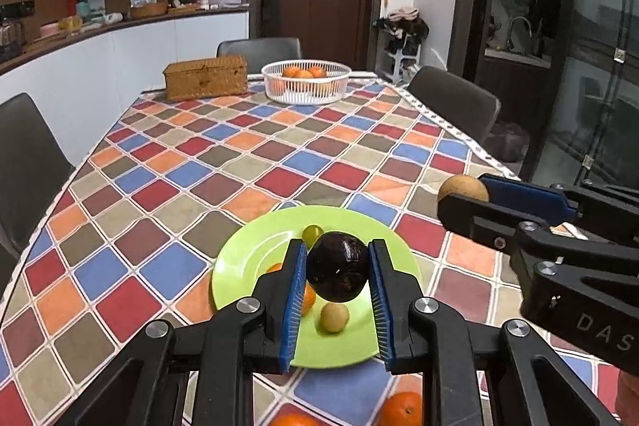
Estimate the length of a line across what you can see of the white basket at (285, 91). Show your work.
Real span ≈ 22.8 cm
Opposite edges: (264, 82), (347, 82)
Span in the image = 347 − 264 = 83 px
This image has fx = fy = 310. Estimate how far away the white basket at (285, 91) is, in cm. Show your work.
Distance = focal length × real span ÷ span in the image = 310 × 22.8 ÷ 83 = 85.2 cm
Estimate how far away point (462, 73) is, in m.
1.893
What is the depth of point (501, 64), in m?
1.902
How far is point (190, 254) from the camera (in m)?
0.331
